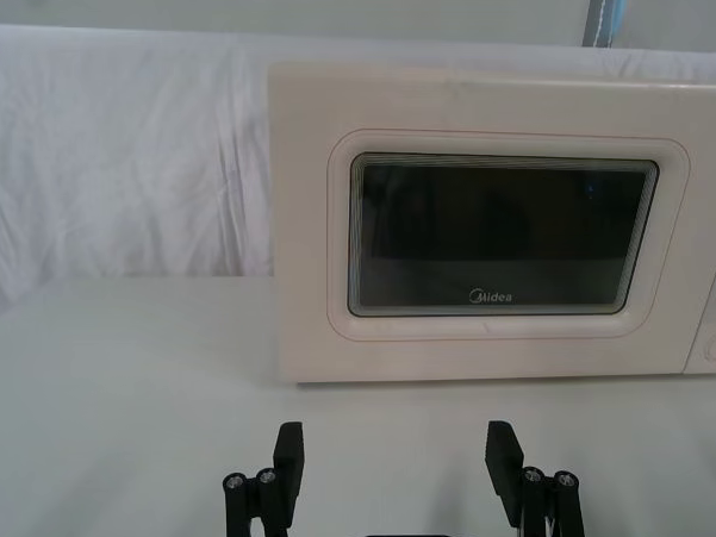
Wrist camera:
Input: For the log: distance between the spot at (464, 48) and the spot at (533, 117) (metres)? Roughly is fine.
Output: 0.37m.
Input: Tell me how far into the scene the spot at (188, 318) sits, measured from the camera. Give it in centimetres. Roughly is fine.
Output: 51cm.
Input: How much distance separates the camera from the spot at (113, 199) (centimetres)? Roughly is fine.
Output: 65cm.
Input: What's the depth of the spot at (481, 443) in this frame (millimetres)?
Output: 340mm.
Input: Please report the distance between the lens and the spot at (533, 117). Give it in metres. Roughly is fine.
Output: 0.31m.
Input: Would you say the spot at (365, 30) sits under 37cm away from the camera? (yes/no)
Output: No.
